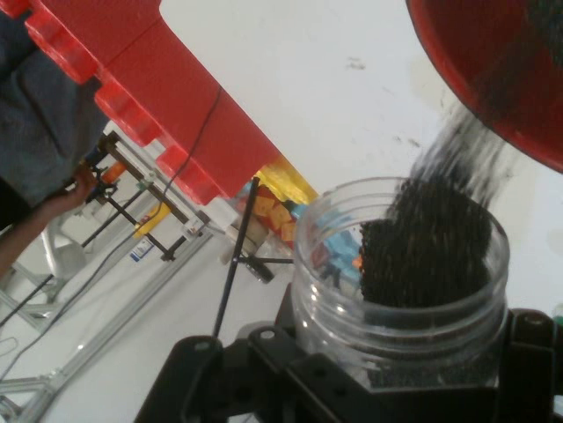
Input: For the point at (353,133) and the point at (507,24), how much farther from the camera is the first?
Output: Depth difference is 0.268 metres.
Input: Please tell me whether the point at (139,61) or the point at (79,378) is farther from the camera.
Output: The farther one is the point at (79,378).
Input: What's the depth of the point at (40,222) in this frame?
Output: Looks like 1.135 metres.
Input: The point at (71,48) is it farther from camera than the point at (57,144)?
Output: no
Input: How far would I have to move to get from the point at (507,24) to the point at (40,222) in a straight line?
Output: Somewhere around 1.098 metres.
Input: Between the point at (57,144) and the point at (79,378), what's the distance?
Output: Somewhere around 1.841 metres.
